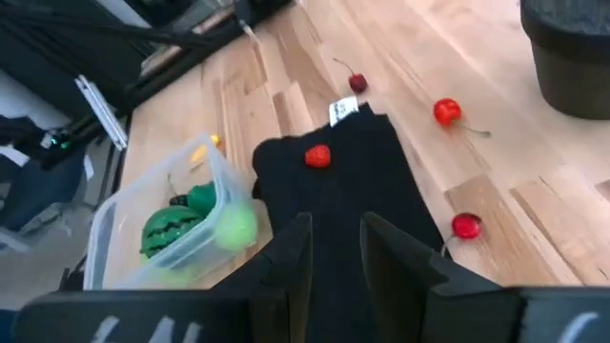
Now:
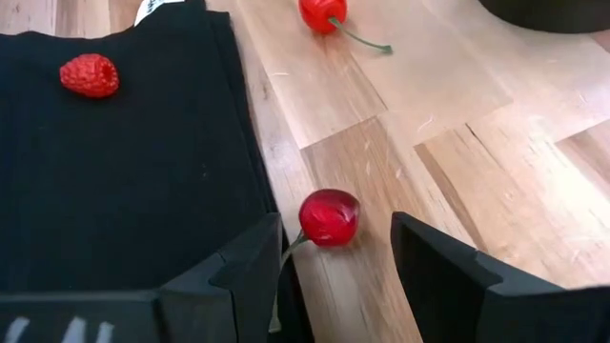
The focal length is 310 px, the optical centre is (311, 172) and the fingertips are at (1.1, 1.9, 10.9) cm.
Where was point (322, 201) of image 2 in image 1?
[462, 218]
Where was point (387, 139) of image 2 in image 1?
[492, 186]
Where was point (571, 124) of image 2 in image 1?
[604, 175]
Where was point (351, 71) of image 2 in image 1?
[467, 148]
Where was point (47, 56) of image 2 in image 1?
[296, 148]
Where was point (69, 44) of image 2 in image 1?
[305, 140]
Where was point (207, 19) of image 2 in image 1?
[376, 120]
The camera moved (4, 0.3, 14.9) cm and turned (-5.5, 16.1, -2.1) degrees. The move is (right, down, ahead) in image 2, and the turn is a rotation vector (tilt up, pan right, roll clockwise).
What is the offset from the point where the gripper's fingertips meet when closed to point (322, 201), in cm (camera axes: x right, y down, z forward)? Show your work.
Same point in image 1: (462, 218)
Lens distortion: small
Without the rotation = (462, 218) rotated by (5.5, -16.1, 2.1) degrees = (363, 189)
Shift in x = 363 - 322 = 41 px
Pixels from centre = 363 - 311 = 52 px
Depth = (focal length * move right - pixels from centre * move ahead) / shift = (310 * 4 - 52 * 14.9) / 41 = (1240 - 774.8) / 41 = 465.2 / 41 = 11.3 cm
Right of the camera = (x - centre x) * depth / focal length = (322 - 311) * 11.3 / 310 = 0.4 cm
Down from the camera = (y - centre y) * depth / focal length = (201 - 172) * 11.3 / 310 = 1.1 cm
From the fingertips = (right, down, depth) - fingertips = (0.4, 1.1, 11.3) - (1.1, 1.9, 10.9) = (-0.7, -0.8, 0.4) cm
Is that point where the fingertips would close? maybe
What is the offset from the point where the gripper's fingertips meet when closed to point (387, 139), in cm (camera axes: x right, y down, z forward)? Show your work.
Same point in image 1: (492, 186)
Lens distortion: small, but the parallax is too slight for a reliable depth
Estimated depth ~ 13.3 cm
Right of the camera = (x - centre x) * depth / focal length = (387 - 311) * 13.3 / 310 = 3.3 cm
Down from the camera = (y - centre y) * depth / focal length = (139 - 172) * 13.3 / 310 = -1.4 cm
From the fingertips = (right, down, depth) - fingertips = (3.3, -1.4, 13.3) - (1.1, 1.9, 10.9) = (2.2, -3.3, 2.4) cm
Is that point where the fingertips would close? no
